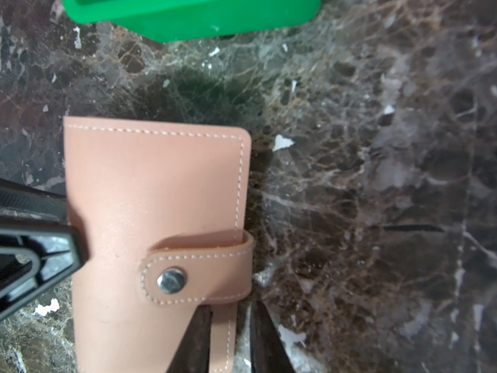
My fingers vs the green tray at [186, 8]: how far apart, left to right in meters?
Left: 0.011 m
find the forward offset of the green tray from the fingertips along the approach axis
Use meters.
Around 0.024 m
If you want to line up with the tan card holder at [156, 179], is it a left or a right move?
Left
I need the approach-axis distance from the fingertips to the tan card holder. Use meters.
Around 0.014 m
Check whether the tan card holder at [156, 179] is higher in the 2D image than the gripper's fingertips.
Yes
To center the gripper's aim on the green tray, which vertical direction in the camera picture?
Up
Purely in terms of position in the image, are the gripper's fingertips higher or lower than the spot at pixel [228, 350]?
Higher
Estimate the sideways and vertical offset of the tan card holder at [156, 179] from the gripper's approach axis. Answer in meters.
Left: 0.025 m and up: 0.051 m
